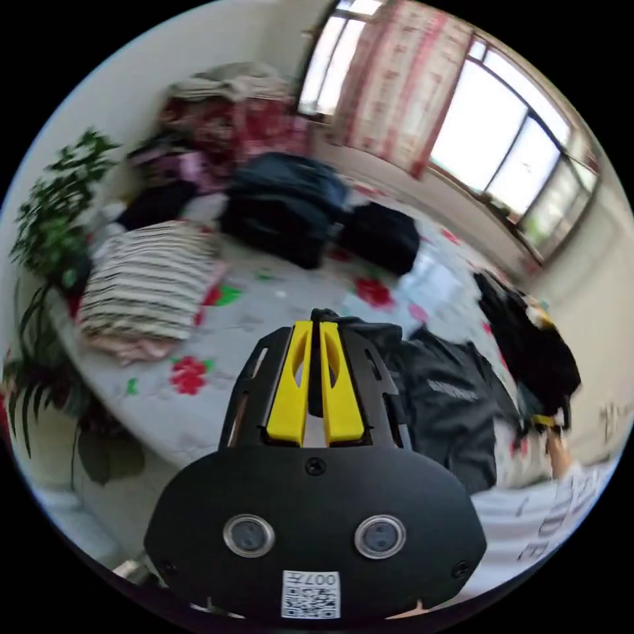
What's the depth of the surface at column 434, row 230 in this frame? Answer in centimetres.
Roughly 115.2 cm.
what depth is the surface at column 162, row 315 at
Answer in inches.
The depth is 11.7 in.
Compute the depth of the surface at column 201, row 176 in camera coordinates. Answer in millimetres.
I'd estimate 637 mm.
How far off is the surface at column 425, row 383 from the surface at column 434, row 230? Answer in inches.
50.3 in
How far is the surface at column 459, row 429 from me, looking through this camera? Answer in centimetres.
That's 37.6 cm.
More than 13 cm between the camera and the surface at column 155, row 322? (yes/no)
Yes
